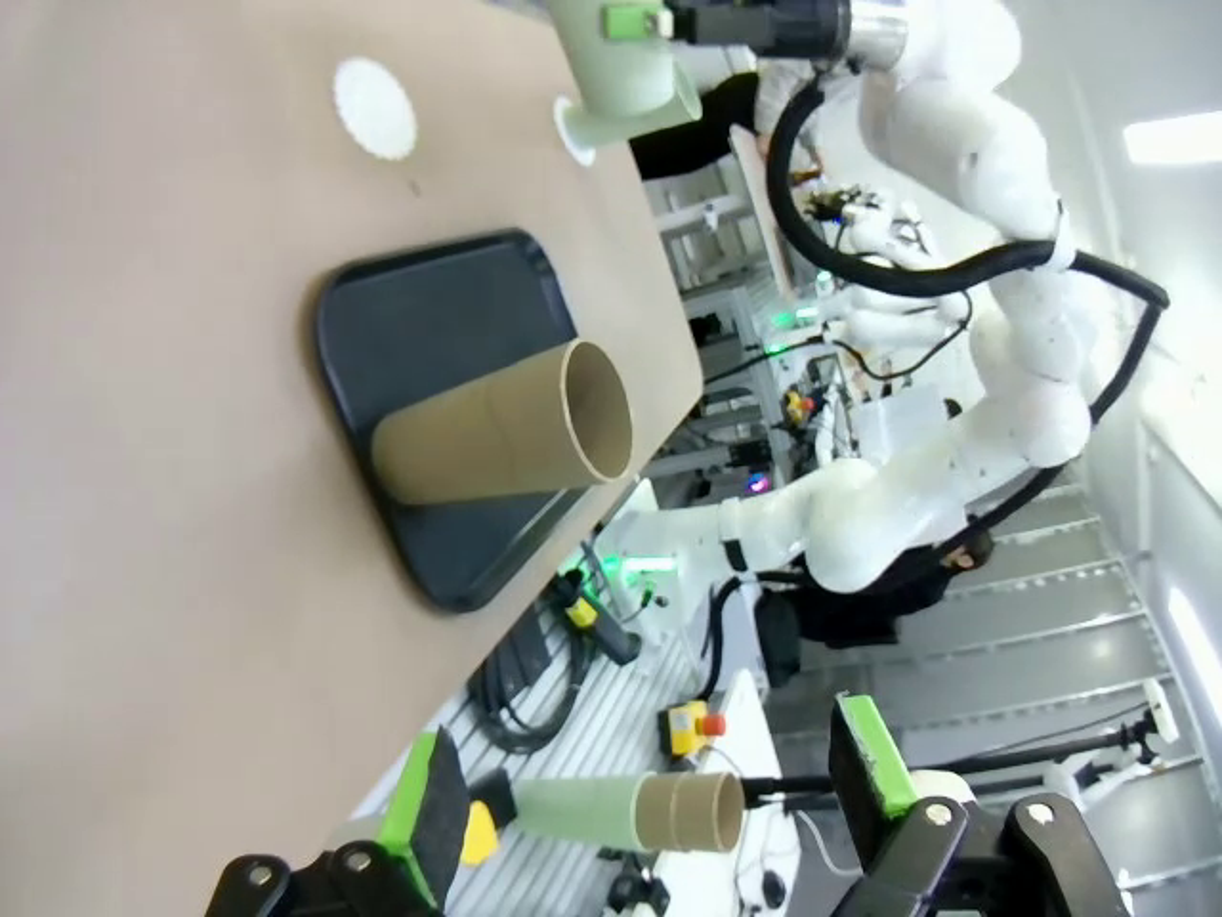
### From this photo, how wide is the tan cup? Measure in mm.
about 71 mm

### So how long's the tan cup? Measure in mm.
about 165 mm

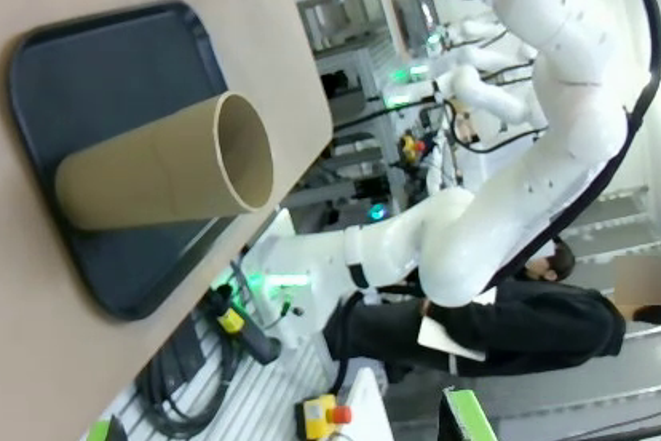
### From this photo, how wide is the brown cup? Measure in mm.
about 70 mm

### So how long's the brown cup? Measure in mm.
about 168 mm

